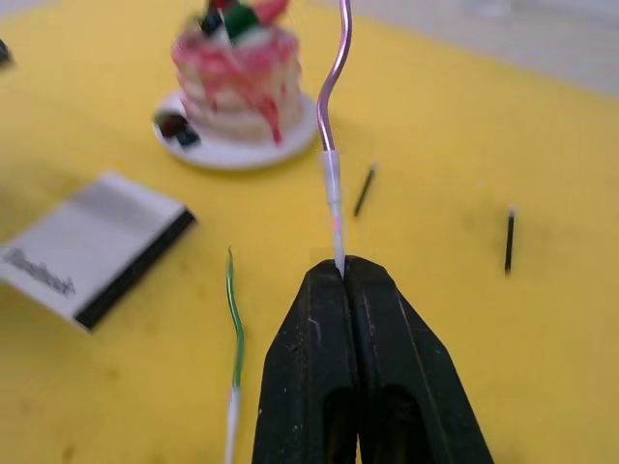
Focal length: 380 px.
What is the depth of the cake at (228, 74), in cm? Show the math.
Actual size ≈ 7.8 cm
Opposite edges: (178, 78), (300, 69)
Apparent size = √((300 - 178)² + (78 - 69)²) = 122 px
Depth = focal length × actual size / apparent size = 380 × 7.8 / 122 = 24.3 cm
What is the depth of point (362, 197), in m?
0.249
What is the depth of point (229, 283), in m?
0.202
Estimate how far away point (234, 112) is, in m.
0.243
